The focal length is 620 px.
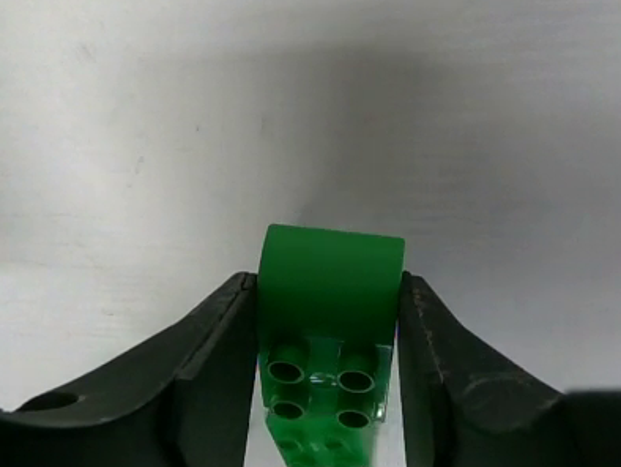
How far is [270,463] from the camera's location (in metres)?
0.27

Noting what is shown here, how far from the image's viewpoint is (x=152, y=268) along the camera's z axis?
8.02 inches

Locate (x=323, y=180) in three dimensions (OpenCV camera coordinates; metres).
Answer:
(0.004, -0.015, 0.170)

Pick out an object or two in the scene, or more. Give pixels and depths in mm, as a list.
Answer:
- small green studded plastic brick (331,308): 139 mm

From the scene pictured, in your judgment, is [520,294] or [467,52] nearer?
[467,52]

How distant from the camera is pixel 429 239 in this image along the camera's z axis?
0.18 metres

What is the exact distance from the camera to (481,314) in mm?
191

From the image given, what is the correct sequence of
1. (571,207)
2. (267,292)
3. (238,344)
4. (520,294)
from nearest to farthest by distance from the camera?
(238,344) → (267,292) → (571,207) → (520,294)

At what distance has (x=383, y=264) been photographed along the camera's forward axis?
0.14 meters

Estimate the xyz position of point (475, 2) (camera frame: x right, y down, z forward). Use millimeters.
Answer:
(36, -51, 133)

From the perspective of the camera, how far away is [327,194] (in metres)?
0.17

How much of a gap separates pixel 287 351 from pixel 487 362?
64mm

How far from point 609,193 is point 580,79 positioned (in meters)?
0.03

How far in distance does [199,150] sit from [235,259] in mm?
39

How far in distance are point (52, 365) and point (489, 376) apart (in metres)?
0.21

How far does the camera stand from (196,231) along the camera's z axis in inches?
7.48

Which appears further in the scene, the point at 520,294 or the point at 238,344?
the point at 520,294

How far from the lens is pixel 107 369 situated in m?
0.09
